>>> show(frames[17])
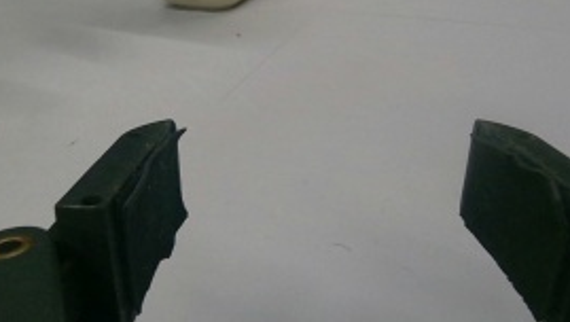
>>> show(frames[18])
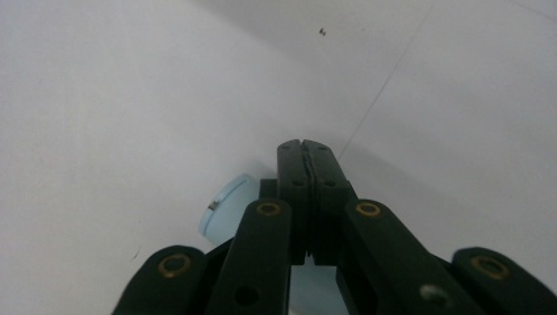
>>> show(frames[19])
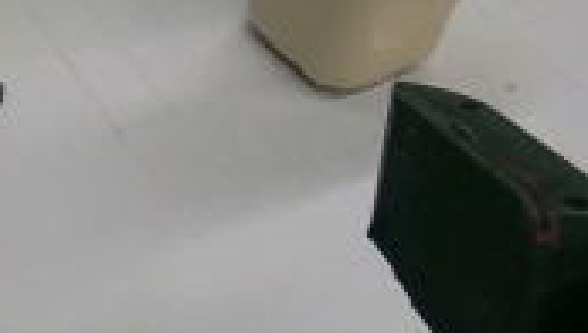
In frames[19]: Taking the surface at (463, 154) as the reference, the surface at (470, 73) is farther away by 12.6 inches.
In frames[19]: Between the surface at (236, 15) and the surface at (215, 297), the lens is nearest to the surface at (215, 297).
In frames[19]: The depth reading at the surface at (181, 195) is 12.1 inches.
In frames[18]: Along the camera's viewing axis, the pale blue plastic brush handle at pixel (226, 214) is 3.6 inches out.
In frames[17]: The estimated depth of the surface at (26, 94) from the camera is 11.7 inches.
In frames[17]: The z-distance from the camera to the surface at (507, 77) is 9.5 inches.
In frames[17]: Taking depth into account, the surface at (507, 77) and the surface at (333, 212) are 5.1 inches apart.
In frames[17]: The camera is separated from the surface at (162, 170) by 3.6 inches.
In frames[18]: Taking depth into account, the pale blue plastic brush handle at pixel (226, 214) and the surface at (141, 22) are 4.5 inches apart.
